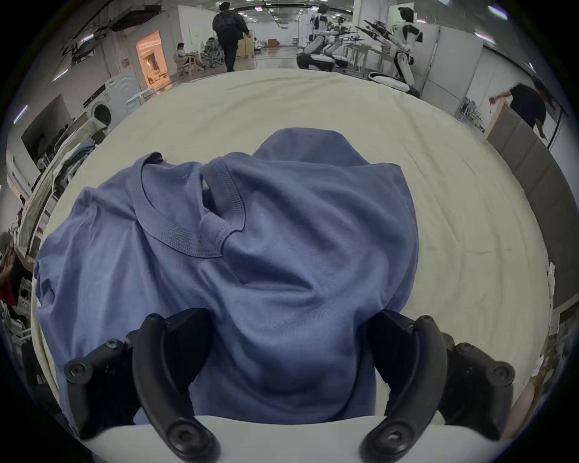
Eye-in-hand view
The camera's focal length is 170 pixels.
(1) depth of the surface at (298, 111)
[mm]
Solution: About 220 mm from the camera.
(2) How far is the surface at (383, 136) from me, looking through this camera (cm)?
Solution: It's roughly 19.5 cm from the lens.
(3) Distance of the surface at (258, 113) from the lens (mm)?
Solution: I'd say 218 mm.
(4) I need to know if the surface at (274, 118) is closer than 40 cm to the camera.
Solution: Yes
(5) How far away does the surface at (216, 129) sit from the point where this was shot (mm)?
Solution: Estimated at 197 mm.
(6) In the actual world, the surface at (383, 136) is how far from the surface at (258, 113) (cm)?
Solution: Best guess: 18.7 cm.
